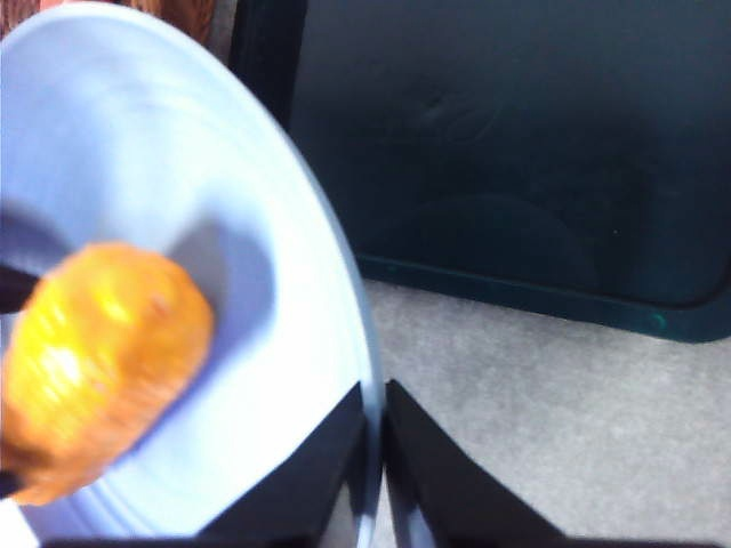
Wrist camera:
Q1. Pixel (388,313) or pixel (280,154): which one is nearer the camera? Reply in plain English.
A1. Of pixel (388,313) and pixel (280,154), the camera is closer to pixel (280,154).

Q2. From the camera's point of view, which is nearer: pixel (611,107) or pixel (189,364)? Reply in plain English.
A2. For pixel (611,107) versus pixel (189,364), closer to the camera is pixel (189,364).

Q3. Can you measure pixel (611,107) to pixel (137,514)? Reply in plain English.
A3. The real-world distance between pixel (611,107) and pixel (137,514) is approximately 8.4 in.

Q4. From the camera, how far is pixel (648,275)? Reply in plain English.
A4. The distance from the camera to pixel (648,275) is 7.2 in.

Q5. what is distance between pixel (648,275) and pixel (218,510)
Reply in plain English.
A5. The direct distance between pixel (648,275) and pixel (218,510) works out to 6.3 in.

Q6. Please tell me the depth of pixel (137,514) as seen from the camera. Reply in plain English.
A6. From where the picture was taken, pixel (137,514) is about 6.3 in away.

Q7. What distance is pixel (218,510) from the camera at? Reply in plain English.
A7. The z-distance from the camera to pixel (218,510) is 5.8 in.

